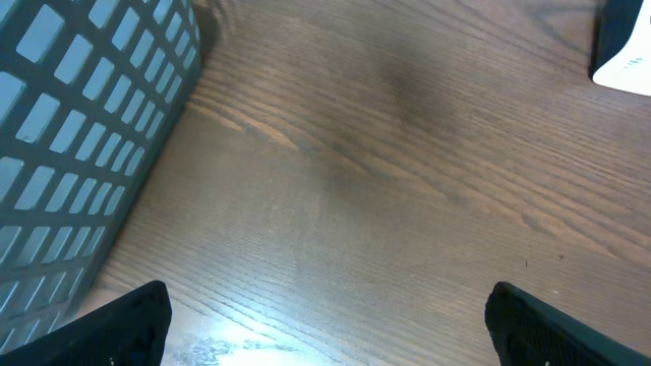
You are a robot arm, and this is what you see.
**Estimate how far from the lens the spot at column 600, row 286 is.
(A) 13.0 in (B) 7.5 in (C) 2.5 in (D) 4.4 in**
A

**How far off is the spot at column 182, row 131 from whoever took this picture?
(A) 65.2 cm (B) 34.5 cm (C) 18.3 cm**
B

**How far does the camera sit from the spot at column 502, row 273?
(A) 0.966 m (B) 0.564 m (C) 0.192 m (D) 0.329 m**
D

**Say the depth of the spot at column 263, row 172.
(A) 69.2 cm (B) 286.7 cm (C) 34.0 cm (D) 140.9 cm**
C

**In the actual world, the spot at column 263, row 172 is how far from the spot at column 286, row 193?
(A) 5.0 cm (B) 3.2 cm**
B

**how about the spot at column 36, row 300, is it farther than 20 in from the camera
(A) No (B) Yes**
A

